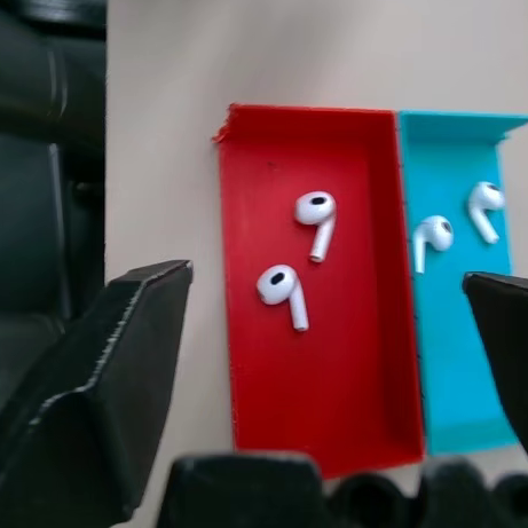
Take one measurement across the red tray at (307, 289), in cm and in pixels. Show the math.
Real size ≈ 8.0 cm
Edge pixels: (227, 295), (409, 282)
Size in the image = √((409 - 227)² + (295 - 282)²) = 182 px
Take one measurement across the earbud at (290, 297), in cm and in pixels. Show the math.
Real size ≈ 1.5 cm
Edge pixels: (271, 304), (303, 294)
Size in the image = √((303 - 271)² + (304 - 294)²) = 34 px
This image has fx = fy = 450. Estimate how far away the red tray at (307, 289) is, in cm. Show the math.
Depth = focal length × real size / size in the image = 450 × 8.0 / 182 = 19.8 cm
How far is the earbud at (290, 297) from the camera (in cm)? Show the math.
Depth = focal length × real size / size in the image = 450 × 1.5 / 34 = 19.9 cm
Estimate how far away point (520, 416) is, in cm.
8.1
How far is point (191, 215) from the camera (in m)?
0.204
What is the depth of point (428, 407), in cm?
19.2
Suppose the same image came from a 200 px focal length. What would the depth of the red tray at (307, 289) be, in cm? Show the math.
Depth = focal length × real size / size in the image = 200 × 8.0 / 182 = 8.8 cm
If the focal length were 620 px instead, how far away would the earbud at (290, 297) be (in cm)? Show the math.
Depth = focal length × real size / size in the image = 620 × 1.5 / 34 = 27.4 cm
